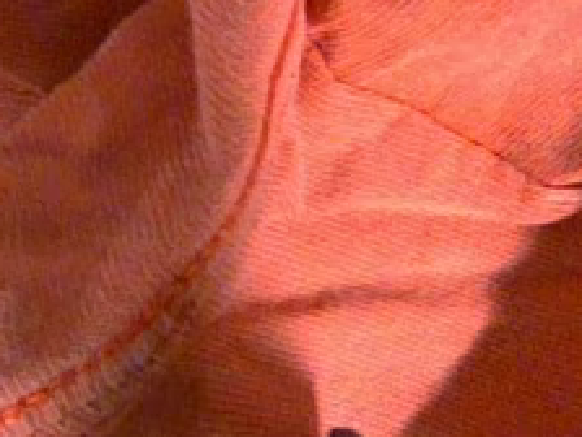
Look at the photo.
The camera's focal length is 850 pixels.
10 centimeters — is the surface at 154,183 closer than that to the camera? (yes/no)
Yes.
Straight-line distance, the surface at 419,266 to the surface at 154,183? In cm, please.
Best guess: 3.7 centimeters.
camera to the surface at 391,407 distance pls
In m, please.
The camera is 0.107 meters from the surface at 391,407.
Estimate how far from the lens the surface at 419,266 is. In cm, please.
10.3 centimeters, roughly.
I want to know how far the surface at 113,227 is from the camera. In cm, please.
Depth: 8.1 centimeters.
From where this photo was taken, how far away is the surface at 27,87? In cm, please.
8.9 centimeters from the camera.
